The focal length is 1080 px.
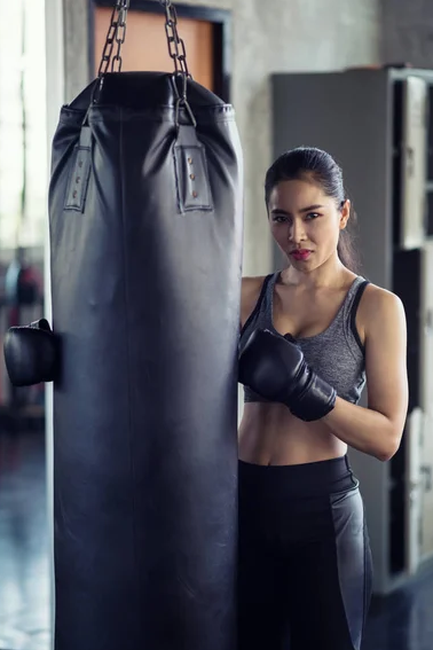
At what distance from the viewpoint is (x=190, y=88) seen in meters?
1.99

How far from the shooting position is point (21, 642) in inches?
145

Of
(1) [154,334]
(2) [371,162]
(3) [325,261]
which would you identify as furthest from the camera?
(2) [371,162]

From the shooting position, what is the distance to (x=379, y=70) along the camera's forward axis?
396cm

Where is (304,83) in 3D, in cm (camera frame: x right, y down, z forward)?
(34, -93, 419)

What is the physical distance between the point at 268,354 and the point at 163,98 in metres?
0.51

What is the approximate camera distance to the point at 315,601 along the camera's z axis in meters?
2.14

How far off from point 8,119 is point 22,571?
2965 millimetres

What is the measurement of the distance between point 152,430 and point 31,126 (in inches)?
187

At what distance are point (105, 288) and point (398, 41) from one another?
3696 mm

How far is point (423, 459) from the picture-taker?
438 cm

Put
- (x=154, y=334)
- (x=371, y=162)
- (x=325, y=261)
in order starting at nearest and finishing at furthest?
(x=154, y=334) → (x=325, y=261) → (x=371, y=162)

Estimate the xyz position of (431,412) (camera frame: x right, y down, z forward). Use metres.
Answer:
(0.87, 0.35, 4.41)

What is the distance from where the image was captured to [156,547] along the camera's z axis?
6.41 ft

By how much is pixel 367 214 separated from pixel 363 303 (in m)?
1.90

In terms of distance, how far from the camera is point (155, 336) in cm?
191

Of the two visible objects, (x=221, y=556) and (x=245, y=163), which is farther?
(x=245, y=163)

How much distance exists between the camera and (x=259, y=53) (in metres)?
4.27

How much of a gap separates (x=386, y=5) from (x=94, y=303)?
12.2 feet

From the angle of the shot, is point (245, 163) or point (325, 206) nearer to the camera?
point (325, 206)

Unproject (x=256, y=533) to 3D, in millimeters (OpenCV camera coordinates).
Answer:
(79, 419, 2180)

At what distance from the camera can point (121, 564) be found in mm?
1968

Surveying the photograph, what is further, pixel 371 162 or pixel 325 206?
pixel 371 162
